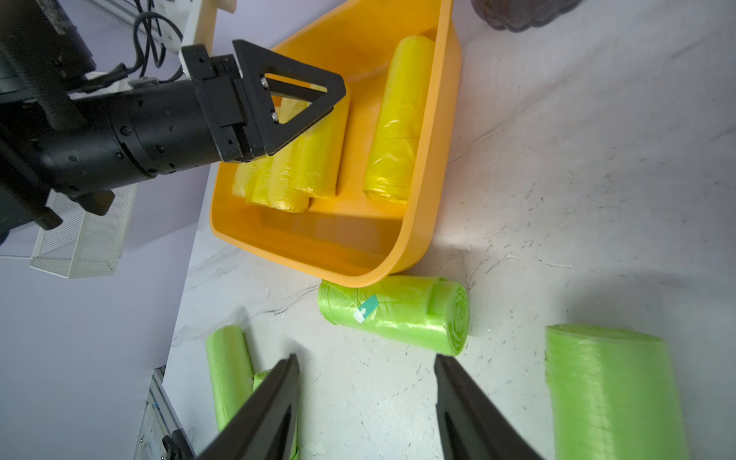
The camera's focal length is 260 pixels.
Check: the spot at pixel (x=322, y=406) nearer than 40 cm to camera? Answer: Yes.
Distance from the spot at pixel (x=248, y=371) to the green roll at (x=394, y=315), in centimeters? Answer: 28.2 cm.
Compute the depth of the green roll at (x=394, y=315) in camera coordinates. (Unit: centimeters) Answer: 18.9 cm.
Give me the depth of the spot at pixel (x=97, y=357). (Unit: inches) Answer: 22.0 in.
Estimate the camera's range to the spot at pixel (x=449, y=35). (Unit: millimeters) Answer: 185 mm.
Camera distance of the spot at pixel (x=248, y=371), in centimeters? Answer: 36.0 cm.
